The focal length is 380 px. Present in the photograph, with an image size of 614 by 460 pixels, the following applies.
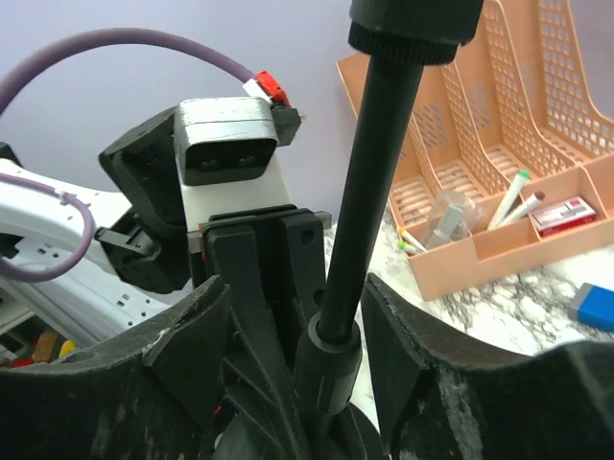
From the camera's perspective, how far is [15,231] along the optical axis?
1.172 ft

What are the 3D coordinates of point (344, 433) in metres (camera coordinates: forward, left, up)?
(0.168, -0.016, -0.090)

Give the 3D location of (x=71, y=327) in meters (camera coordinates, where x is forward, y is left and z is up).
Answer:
(0.644, 0.413, -0.164)

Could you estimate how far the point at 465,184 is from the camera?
0.681 m

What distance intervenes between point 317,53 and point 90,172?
1.471ft

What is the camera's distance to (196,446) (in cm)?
10.0

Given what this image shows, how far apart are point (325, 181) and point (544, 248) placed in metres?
0.423

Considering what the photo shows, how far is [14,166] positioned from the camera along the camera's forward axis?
37.1cm

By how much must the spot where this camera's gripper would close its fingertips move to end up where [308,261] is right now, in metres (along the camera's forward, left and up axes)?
(0.043, -0.005, 0.005)

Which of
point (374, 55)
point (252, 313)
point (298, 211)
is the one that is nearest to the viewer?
point (374, 55)

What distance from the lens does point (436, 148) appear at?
0.728 metres

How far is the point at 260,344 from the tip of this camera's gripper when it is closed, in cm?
4.5

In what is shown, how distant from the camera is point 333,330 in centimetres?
12.2

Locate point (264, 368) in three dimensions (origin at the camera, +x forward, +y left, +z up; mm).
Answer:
(171, 21, -62)

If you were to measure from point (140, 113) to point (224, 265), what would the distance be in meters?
0.558

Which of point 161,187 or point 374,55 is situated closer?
point 374,55

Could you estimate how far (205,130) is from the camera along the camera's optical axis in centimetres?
15.3

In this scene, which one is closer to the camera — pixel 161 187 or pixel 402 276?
pixel 161 187

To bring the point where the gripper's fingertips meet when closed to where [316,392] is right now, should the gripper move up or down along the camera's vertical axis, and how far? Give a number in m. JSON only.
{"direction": "down", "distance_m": 0.039}

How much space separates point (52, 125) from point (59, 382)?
0.698m

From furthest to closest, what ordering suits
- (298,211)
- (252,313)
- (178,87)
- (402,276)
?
(178,87), (402,276), (298,211), (252,313)

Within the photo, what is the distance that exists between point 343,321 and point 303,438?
0.076m

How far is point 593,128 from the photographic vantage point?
559mm

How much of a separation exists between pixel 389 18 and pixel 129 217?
296 mm

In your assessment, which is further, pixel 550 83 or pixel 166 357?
pixel 550 83

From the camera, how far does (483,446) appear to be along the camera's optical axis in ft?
0.163

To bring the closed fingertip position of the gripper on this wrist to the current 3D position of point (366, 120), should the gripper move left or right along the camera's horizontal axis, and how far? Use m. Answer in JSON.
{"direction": "right", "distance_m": 0.018}
